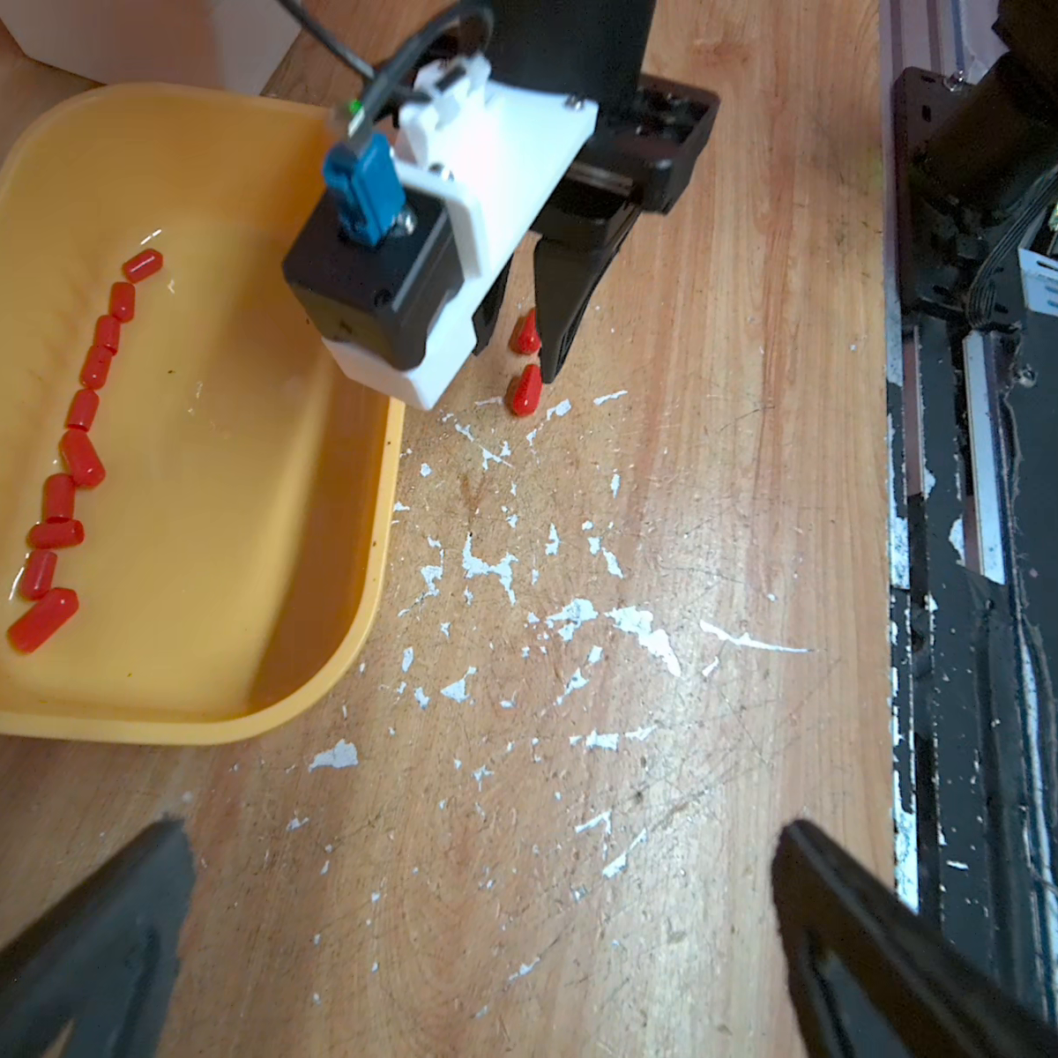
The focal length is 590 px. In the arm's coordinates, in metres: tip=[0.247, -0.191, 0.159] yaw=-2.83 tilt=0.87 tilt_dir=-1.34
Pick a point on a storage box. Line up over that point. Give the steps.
Storage box: at (212, 504)
Where the gripper would land: (436, 807)
Offset right in the picture: about -0.099 m
Offset up in the picture: about 0.112 m
Picture right, in the arm's axes = (cos(yaw), sin(yaw)) = (cos(-2.83), sin(-2.83)) = (-0.952, -0.307)
Picture up, in the arm's axes = (-sin(yaw), cos(yaw)) = (0.307, -0.952)
Move = offset right * picture right + offset up * picture up = -0.099 * (-0.952, -0.307) + 0.112 * (0.307, -0.952) = (0.129, -0.076) m
Target = tip + move = (0.247, -0.191) + (0.129, -0.076) = (0.376, -0.267) m
Distance to move = sqrt(0.129^2 + (-0.076)^2) = 0.150 m
Lined up already (within 0.02 m)? 0.150 >= 0.02, so no
